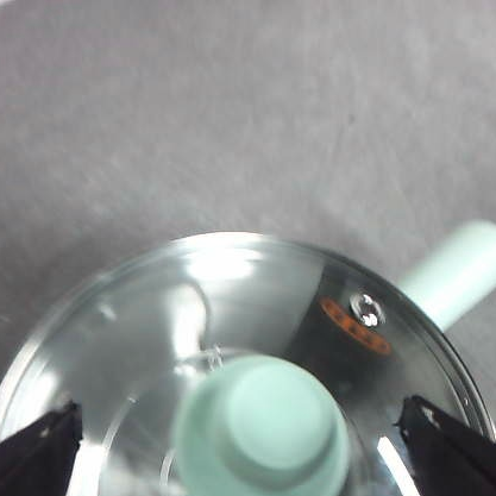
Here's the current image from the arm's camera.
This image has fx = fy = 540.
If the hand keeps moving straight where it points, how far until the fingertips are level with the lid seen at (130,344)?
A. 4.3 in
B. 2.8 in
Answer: B.
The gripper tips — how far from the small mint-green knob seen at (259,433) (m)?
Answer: 0.010 m
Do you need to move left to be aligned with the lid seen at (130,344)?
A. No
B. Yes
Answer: B.
